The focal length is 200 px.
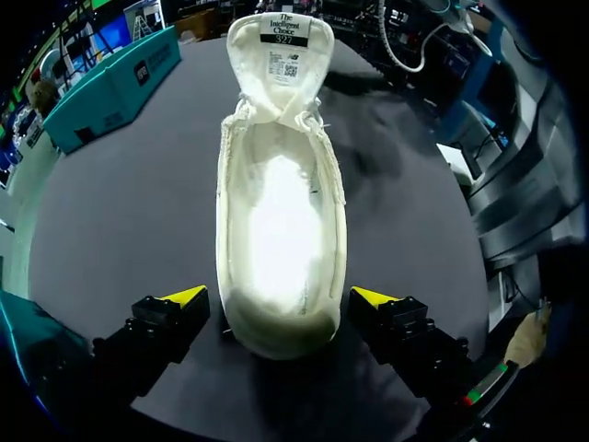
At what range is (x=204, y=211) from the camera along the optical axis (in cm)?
20.0

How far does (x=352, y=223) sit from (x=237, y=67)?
0.186 metres

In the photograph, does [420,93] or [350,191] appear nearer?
[350,191]

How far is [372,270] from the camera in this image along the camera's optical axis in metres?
0.186

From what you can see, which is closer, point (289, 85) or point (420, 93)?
point (289, 85)

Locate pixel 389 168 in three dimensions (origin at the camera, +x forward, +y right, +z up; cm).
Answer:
(24.4, 14.5, 7.5)

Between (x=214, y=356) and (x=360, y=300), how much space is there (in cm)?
14.7

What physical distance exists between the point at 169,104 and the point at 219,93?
0.105 m

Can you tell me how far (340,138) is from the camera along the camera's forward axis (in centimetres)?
25.8

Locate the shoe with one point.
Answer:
(281, 184)

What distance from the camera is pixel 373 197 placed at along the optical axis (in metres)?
0.221

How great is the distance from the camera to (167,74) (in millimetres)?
345

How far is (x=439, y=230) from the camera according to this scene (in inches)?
8.29

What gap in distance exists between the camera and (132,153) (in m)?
0.230

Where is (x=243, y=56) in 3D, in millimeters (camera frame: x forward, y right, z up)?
(102, -33, 120)

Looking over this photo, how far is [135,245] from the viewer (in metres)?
0.177

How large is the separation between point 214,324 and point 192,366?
2.24 inches

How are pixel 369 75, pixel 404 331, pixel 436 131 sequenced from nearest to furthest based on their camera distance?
1. pixel 404 331
2. pixel 369 75
3. pixel 436 131
